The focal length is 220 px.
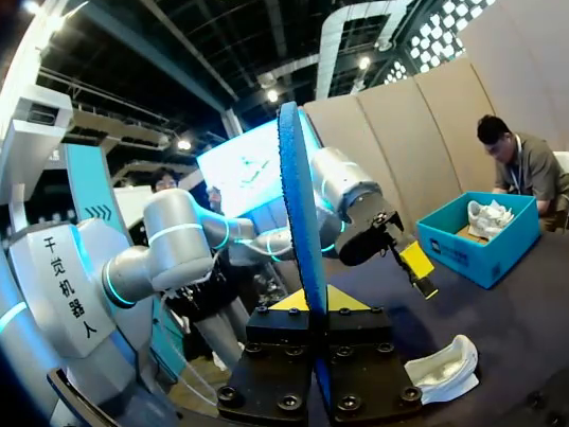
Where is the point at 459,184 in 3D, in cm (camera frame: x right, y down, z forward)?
(205.9, -33.0, 204.3)

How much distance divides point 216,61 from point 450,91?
421.4 cm

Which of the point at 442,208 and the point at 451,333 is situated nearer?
the point at 451,333

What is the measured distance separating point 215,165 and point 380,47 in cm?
526.3

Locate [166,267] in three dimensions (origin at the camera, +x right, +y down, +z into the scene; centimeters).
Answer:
(-22.9, 10.3, 37.9)

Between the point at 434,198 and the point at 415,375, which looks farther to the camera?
the point at 434,198

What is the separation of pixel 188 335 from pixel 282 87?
567.4cm

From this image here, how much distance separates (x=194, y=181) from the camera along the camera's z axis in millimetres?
2449

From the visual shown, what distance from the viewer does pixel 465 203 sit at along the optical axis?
2.278 feet

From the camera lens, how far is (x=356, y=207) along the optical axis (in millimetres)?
356

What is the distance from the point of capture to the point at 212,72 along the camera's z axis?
150.60 inches

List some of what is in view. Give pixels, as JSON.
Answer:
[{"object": "insole", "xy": [300, 263]}]

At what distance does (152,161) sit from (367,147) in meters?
5.670

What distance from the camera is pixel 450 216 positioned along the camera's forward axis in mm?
708

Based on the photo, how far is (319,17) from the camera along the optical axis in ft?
10.170

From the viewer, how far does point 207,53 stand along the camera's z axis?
327.3cm

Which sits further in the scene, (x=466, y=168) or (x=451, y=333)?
(x=466, y=168)

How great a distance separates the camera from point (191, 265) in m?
0.392
